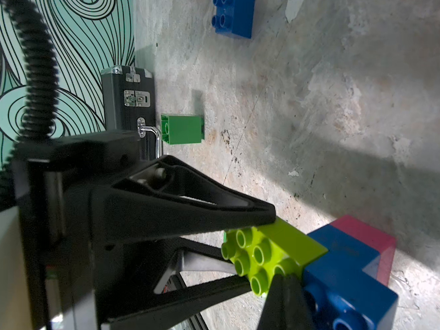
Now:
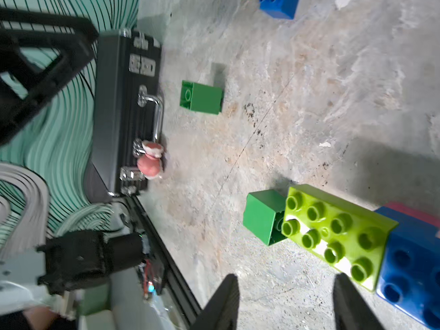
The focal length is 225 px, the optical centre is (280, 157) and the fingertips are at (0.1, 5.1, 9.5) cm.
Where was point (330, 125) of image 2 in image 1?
[295, 152]
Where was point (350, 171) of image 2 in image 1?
[320, 204]
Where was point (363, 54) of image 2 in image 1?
[317, 70]
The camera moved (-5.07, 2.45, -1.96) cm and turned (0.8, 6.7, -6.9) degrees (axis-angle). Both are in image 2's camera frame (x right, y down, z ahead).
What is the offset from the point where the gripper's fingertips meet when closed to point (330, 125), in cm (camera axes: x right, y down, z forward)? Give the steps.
Same point in image 1: (295, 152)
Lens distortion: small
With the camera's turn undone = (295, 152) rotated by (-0.8, -6.7, 6.9) degrees = (269, 155)
Disparity in x = 269 − 330 = -61 px
Pixels from centre = 269 − 280 = -11 px
Depth = (focal length × move right − pixels from centre × move ahead) ÷ disparity = (225 × (-5.07) − (-11) × (-1.96)) ÷ (-61) = (-1140.75 − 21.56) ÷ (-61) = -1162.31 ÷ (-61) = 19.1 cm
Right of the camera ≈ 4.2 cm
Down from the camera ≈ -2.5 cm
Offset = (right, down, depth) − fingertips = (4.2, -2.5, 19.1) − (0.1, 5.1, 9.5) = (4.1, -7.6, 9.6) cm
Between the fingers? no
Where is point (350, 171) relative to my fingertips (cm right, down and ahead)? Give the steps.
Same point in image 1: (320, 204)
Lens distortion: small
With the camera's turn undone = (320, 204) rotated by (-0.8, -6.7, 6.9) degrees = (287, 210)
Disparity in x = 287 − 350 = -63 px
Pixels from centre = 287 − 280 = 7 px
Depth = (focal length × move right − pixels from centre × move ahead) ÷ disparity = (225 × (-5.07) − 7 × (-1.96)) ÷ (-63) = (-1140.75 − (-13.72)) ÷ (-63) = -1127.03 ÷ (-63) = 17.9 cm
Right of the camera = (x − centre x) × depth ÷ focal length = (350 − 280) × 17.9 ÷ 225 = 5.6 cm
Down from the camera = (y − centre y) × depth ÷ focal length = (171 − 157) × 17.9 ÷ 225 = 1.1 cm
Offset = (right, down, depth) − fingertips = (5.6, 1.1, 17.9) − (0.1, 5.1, 9.5) = (5.5, -4.0, 8.4) cm
Between the fingers? no
